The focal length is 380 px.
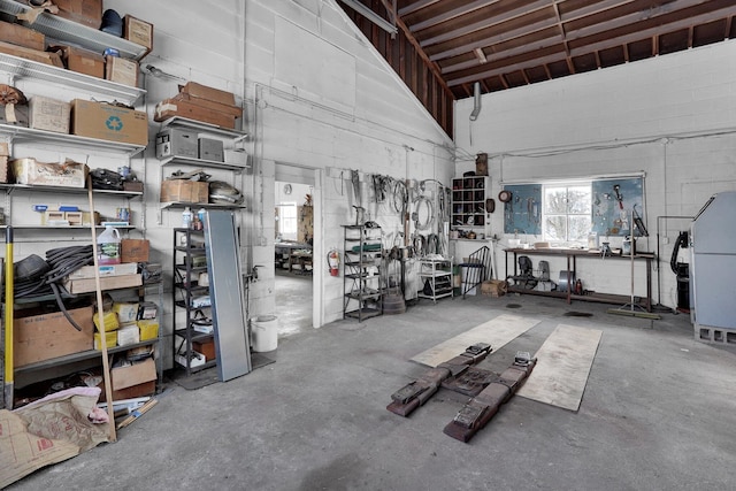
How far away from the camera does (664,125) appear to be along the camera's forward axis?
6.55 m

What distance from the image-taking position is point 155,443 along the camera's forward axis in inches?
98.3

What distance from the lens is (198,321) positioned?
12.2 ft

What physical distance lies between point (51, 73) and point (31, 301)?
5.55 ft

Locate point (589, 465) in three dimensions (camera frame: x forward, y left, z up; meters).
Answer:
(2.29, -1.33, -1.32)

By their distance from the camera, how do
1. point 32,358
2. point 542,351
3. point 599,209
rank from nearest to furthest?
point 32,358, point 542,351, point 599,209

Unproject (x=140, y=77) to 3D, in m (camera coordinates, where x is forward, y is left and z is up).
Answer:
(3.52, 2.10, 1.56)

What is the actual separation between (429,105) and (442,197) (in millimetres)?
1959

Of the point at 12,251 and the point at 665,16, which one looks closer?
the point at 12,251

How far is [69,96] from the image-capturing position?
10.2ft

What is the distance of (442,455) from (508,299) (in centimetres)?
538

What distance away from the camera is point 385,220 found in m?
6.76

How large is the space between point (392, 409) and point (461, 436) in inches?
23.1

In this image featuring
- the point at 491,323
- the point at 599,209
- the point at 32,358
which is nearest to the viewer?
the point at 32,358

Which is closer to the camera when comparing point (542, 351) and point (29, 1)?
point (29, 1)

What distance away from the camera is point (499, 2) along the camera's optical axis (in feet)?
20.7

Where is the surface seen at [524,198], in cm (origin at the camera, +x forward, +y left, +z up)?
(790, -326, 98)

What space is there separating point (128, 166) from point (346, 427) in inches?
115

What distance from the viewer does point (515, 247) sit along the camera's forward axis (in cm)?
766

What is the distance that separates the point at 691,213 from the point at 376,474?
7.01 metres

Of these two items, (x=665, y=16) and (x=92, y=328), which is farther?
(x=665, y=16)

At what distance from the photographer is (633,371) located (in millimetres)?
3723

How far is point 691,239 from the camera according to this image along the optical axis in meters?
4.76
